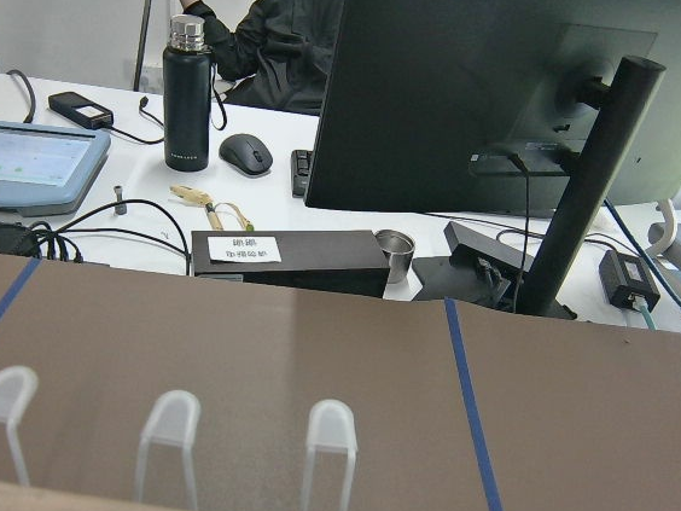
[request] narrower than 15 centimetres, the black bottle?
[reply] yes
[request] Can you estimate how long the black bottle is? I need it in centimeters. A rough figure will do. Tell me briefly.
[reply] About 23 centimetres, I think.
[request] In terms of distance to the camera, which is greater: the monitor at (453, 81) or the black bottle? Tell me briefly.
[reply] the black bottle
